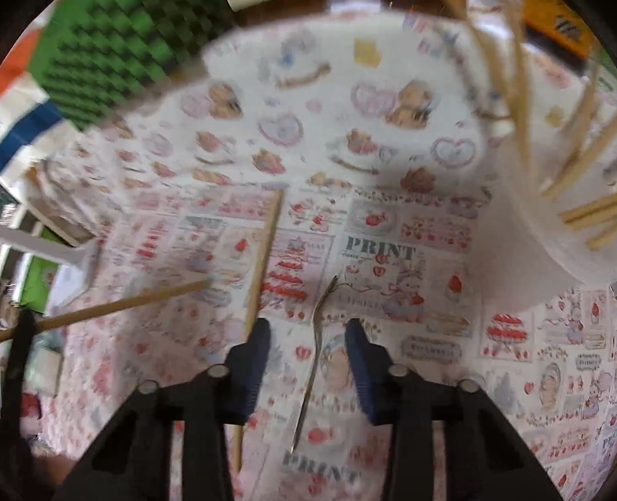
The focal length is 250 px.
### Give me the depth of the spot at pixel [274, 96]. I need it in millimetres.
Approx. 141 mm.

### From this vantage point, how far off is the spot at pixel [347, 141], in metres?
Approx. 0.167 m.

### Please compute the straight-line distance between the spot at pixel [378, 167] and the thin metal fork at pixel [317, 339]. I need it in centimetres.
Approx. 13.9 cm.

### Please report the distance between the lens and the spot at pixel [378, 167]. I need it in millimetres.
Approx. 184 mm.

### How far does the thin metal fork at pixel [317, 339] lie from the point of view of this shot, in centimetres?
Approx. 15.4 cm.

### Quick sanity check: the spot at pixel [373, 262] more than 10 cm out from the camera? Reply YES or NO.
YES.

